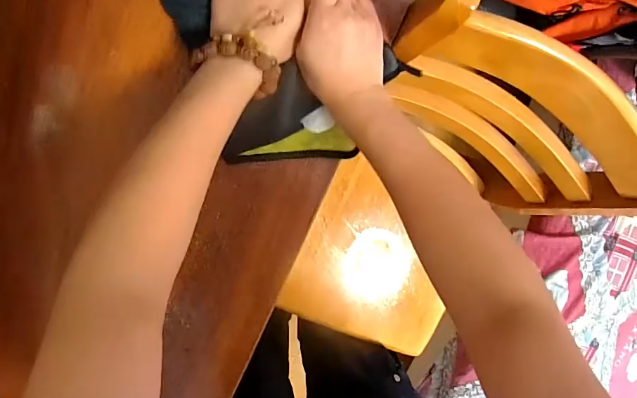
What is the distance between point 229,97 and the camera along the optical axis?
332 mm

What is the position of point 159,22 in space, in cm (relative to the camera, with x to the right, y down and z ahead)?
(-14.8, -17.7, 37.7)

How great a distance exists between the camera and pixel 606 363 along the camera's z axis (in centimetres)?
87.0

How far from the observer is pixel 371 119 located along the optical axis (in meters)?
0.363

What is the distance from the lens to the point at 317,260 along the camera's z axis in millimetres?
793

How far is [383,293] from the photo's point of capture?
0.824 metres

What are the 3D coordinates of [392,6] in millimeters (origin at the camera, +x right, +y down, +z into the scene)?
(77, -198, 409)

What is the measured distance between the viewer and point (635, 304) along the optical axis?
845mm

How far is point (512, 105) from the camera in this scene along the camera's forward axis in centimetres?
53.1

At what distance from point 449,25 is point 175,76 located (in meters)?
0.255

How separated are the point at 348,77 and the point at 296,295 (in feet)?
1.683

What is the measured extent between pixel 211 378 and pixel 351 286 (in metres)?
0.400

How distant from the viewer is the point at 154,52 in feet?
1.259

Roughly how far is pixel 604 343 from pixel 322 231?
76.2 centimetres

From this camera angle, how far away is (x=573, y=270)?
0.828m

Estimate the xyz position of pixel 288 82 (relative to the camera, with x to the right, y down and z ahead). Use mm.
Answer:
(-26, -112, 403)
